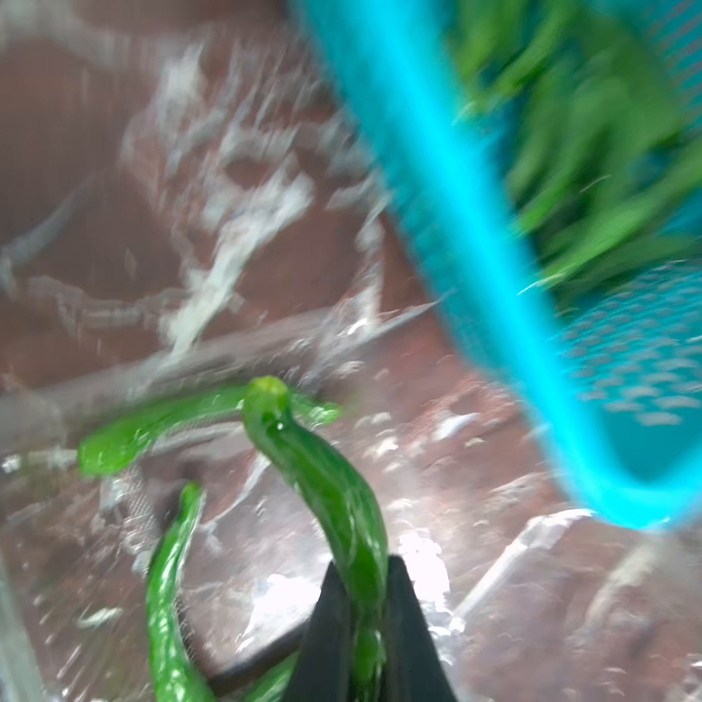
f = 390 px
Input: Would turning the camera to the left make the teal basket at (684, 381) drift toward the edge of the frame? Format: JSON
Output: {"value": "yes"}
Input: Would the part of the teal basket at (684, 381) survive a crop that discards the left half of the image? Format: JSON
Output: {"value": "yes"}
